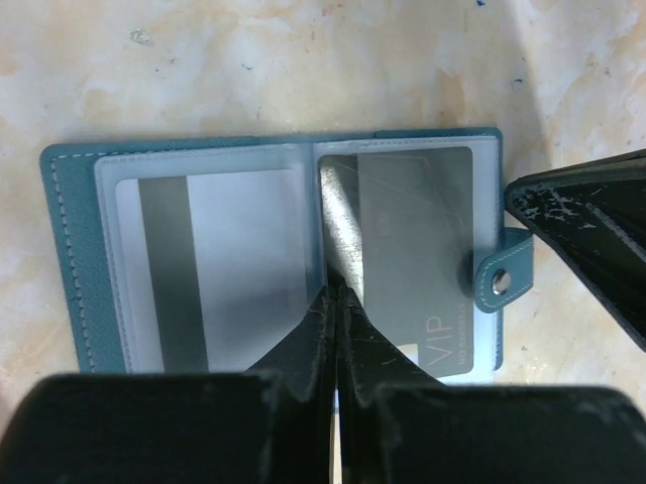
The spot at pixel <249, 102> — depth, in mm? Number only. 139
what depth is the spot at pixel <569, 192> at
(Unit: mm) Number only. 149
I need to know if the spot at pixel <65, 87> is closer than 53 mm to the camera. no
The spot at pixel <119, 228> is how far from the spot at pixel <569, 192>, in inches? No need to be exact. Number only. 6
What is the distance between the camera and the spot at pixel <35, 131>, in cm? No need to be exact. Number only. 12
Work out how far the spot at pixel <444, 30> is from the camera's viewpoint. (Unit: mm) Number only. 159
